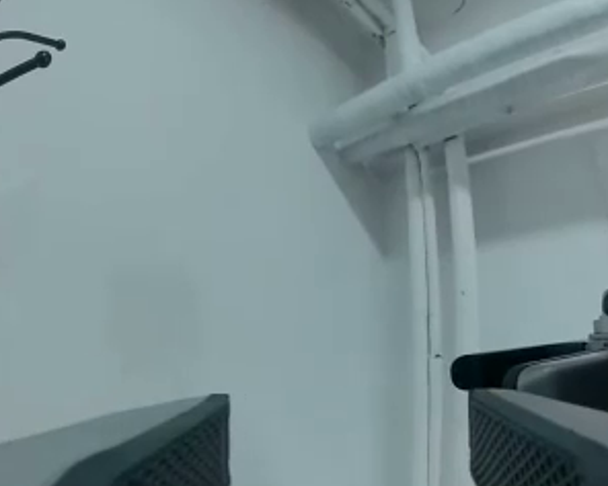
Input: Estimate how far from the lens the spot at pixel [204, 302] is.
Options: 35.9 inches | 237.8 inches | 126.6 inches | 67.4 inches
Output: 35.9 inches
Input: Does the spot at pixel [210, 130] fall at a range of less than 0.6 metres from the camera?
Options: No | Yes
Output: No
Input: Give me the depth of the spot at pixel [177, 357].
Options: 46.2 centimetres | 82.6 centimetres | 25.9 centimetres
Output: 82.6 centimetres
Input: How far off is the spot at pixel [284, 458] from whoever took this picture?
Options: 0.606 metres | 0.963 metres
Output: 0.963 metres
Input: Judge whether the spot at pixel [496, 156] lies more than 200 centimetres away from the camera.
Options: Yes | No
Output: No
